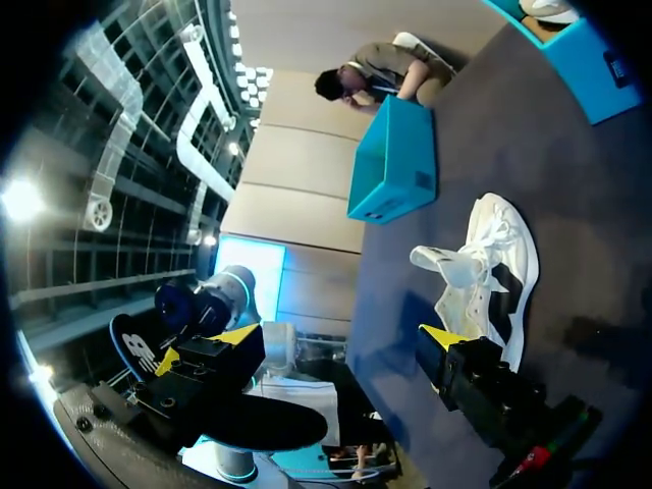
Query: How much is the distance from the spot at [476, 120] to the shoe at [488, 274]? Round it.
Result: 0.34 m.
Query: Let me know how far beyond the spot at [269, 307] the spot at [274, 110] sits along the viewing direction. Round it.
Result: 0.33 m.
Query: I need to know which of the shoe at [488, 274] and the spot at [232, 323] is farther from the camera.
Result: The spot at [232, 323].
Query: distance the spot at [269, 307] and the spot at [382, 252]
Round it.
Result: 1.42 m.
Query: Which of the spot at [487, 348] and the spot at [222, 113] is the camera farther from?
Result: The spot at [222, 113].
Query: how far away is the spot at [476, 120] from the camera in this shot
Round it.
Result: 0.32 m.
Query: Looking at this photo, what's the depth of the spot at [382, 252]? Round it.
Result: 0.77 m.
